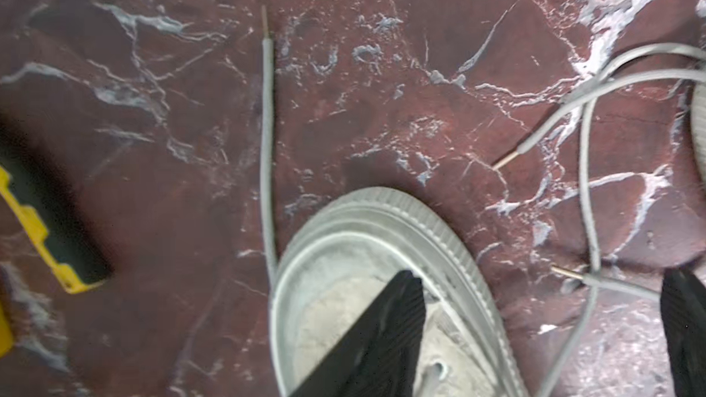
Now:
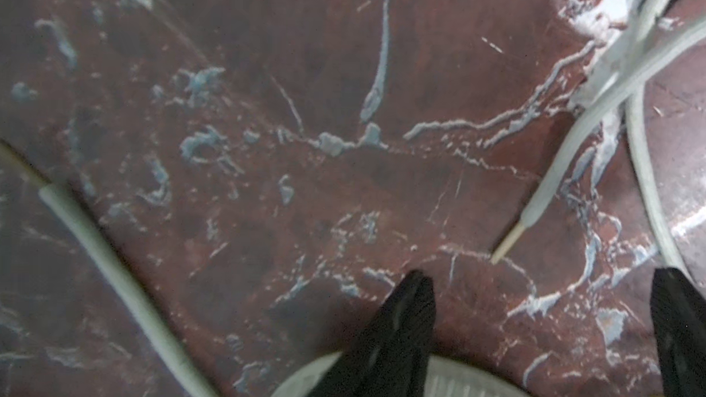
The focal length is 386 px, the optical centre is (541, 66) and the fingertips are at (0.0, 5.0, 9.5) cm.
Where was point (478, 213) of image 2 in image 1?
[494, 140]
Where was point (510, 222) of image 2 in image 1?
[509, 150]
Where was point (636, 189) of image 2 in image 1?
[577, 154]
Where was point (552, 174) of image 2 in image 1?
[539, 132]
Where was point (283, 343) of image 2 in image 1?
[339, 186]
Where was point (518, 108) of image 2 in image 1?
[535, 93]
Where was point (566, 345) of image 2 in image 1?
[511, 239]
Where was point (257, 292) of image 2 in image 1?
[344, 146]
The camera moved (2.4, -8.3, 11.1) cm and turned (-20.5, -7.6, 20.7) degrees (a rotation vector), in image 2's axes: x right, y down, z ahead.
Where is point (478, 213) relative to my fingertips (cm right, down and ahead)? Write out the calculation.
In image 1: (494, 140)
Lens distortion: small
Corrected for the turn = (494, 140) rotated by (20.5, 7.6, -20.7) degrees = (549, 6)
Disparity in y = 6 − 213 = -207 px
Pixels from centre = 6 − 66 = -60 px
Depth = (focal length × move down − pixels from centre × move ahead) / disparity = (386 × (-8.3) − (-60) × 11.1) / (-207) = (-3203.8 − (-666)) / (-207) = -2537.8 / (-207) = 12.3 cm
Right of the camera ≈ -2.0 cm
Down from the camera ≈ 4.3 cm
Offset = (right, down, depth) − fingertips = (-2.0, 4.3, 12.3) − (0.0, 5.0, 9.5) = (-2.0, -0.7, 2.8) cm
Between the fingers? no
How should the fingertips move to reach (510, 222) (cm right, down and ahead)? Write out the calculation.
In image 1: (509, 150)
Lens distortion: small
Corrected for the turn = (509, 150) rotated by (20.5, 7.6, -20.7) degrees = (566, 10)
Disparity in y = 10 − 222 = -212 px
Pixels from centre = 10 − 66 = -56 px
Depth = (focal length × move down − pixels from centre × move ahead) / disparity = (386 × (-8.3) − (-56) × 11.1) / (-212) = (-3203.8 − (-621.6)) / (-212) = -2582.2 / (-212) = 12.2 cm
Right of the camera ≈ -1.0 cm
Down from the camera ≈ 4.6 cm
Offset = (right, down, depth) − fingertips = (-1.0, 4.6, 12.2) − (0.0, 5.0, 9.5) = (-1.0, -0.4, 2.7) cm
Between the fingers? no
